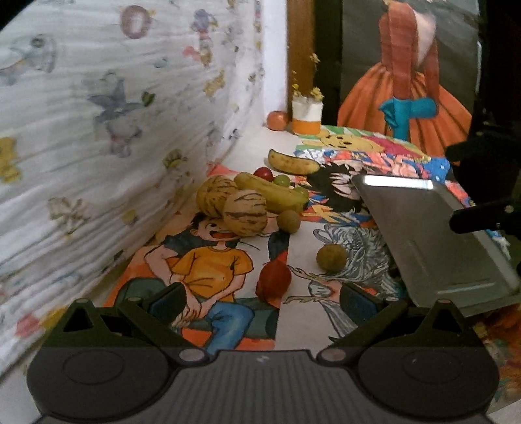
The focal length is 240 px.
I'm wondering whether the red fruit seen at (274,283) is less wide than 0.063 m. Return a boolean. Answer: True
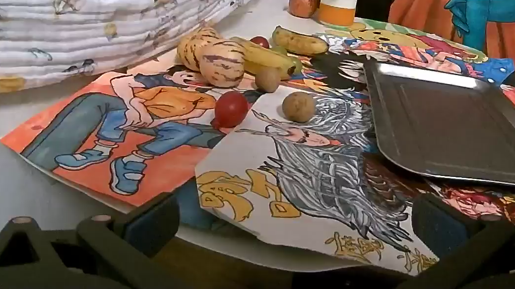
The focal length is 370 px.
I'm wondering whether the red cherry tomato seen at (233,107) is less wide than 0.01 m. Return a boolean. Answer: False
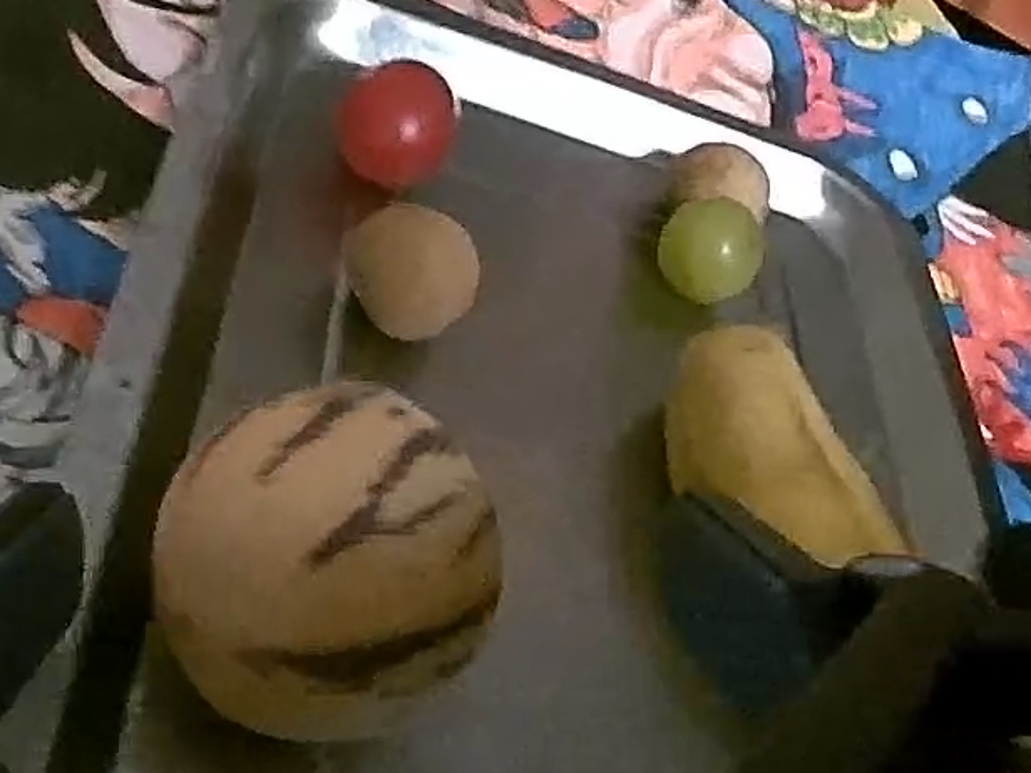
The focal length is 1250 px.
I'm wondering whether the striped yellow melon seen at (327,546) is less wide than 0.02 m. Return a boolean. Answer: False
